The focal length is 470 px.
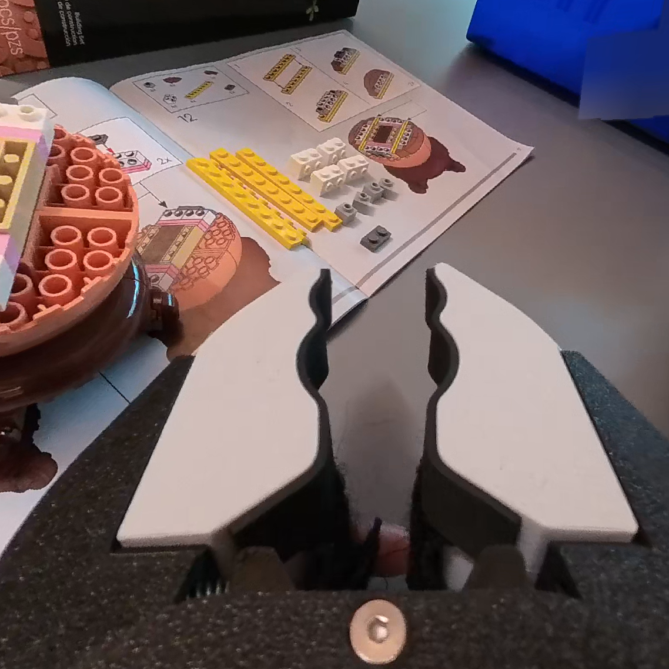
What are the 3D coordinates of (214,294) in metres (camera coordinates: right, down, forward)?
(-0.045, -0.017, 0.191)

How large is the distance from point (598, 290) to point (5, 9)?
318 millimetres

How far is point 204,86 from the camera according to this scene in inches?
10.55

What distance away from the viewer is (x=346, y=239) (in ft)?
0.74

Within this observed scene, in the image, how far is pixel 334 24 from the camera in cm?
35.6

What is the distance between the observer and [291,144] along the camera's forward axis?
10.16 inches

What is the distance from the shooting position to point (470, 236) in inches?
9.83

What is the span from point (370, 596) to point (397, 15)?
46.3 cm

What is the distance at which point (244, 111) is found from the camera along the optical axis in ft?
0.87

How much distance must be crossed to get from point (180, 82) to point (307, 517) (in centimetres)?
26.5

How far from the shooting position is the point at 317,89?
0.969 feet

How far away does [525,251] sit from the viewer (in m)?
0.25

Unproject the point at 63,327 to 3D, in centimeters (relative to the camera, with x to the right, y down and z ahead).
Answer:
(-6.7, -0.3, 12.8)

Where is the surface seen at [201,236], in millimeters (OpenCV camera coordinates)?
(-53, -42, 200)

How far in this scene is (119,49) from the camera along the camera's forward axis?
264 mm
